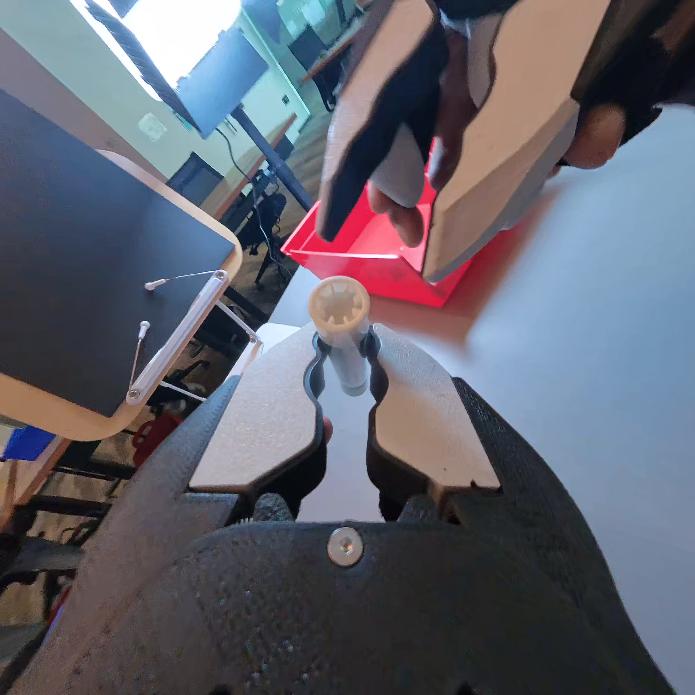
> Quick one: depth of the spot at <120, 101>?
360.5 centimetres
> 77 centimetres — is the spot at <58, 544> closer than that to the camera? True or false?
false
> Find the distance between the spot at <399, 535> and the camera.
5.1 centimetres
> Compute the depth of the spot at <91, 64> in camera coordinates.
337.4 centimetres
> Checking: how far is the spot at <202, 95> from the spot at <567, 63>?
64.9 centimetres
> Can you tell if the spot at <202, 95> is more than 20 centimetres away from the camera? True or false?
true
